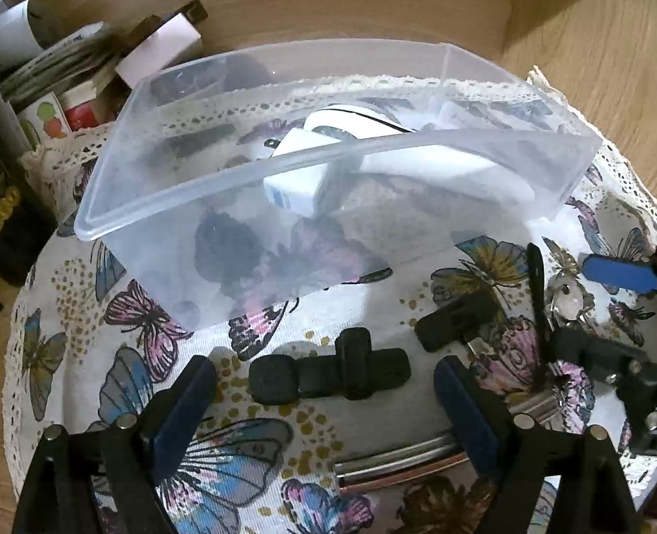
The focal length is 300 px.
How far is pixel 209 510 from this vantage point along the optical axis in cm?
7.7

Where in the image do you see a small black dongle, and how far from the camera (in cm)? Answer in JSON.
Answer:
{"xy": [459, 318], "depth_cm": 12.6}

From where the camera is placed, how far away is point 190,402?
0.271ft

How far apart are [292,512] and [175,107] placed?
9.94 inches

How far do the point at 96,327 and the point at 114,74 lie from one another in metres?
0.21

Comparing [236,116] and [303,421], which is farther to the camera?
[236,116]

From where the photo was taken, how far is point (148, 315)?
0.402 ft

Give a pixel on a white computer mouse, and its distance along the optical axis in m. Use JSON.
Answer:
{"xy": [422, 158], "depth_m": 0.088}

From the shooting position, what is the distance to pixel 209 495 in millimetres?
81

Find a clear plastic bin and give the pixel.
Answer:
(141, 192)

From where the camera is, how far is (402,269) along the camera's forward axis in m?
0.14

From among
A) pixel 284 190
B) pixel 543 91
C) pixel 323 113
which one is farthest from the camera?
pixel 543 91

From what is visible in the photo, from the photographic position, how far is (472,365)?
115 millimetres

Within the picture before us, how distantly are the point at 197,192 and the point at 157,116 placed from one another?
0.16 metres

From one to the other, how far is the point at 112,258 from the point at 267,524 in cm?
15.6

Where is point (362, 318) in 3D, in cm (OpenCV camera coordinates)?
(1.5, 2.2, 12.7)

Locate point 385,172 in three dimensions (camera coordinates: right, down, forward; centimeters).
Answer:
(1.8, -2.9, 8.7)

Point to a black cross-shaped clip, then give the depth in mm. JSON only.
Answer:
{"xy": [330, 372], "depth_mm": 102}

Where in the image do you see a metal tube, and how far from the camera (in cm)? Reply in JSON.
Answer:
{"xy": [398, 470], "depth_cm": 8.3}

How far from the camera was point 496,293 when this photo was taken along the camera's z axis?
13.7 centimetres

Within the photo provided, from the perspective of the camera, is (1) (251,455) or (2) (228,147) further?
(2) (228,147)

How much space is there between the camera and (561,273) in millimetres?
144

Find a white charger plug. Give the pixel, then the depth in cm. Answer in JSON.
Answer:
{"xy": [299, 186], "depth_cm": 7.9}
